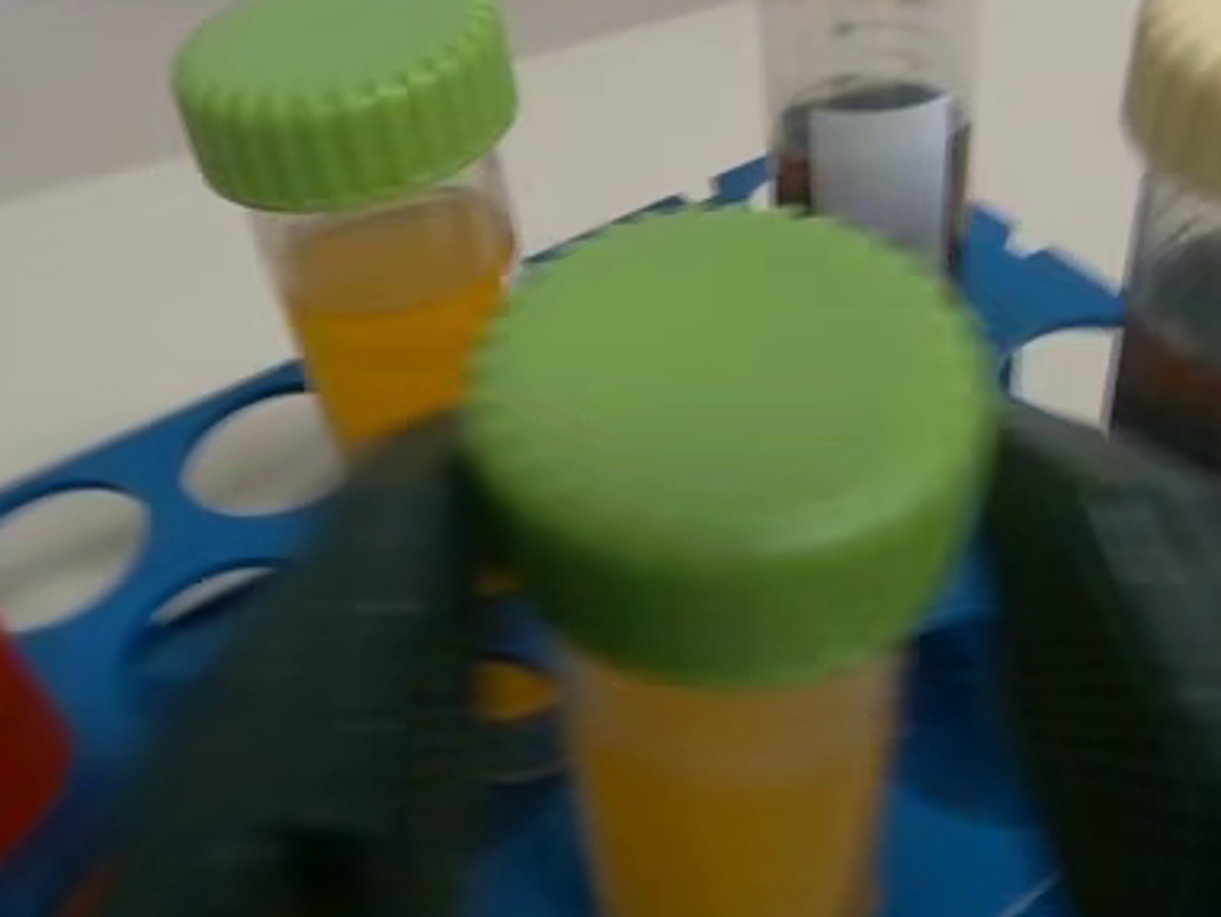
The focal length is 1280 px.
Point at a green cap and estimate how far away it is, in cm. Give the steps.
Location: (729, 424)
Edge pixels: (469, 447), (991, 447)
Size in the image = 991 - 469 = 522 px
True size: about 3.6 cm
Distance from the camera = focal length * true size / size in the image = 1280 * 3.6 / 522 = 8.8 cm
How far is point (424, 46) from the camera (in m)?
0.125
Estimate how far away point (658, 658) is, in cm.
8.4
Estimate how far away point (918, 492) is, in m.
0.079
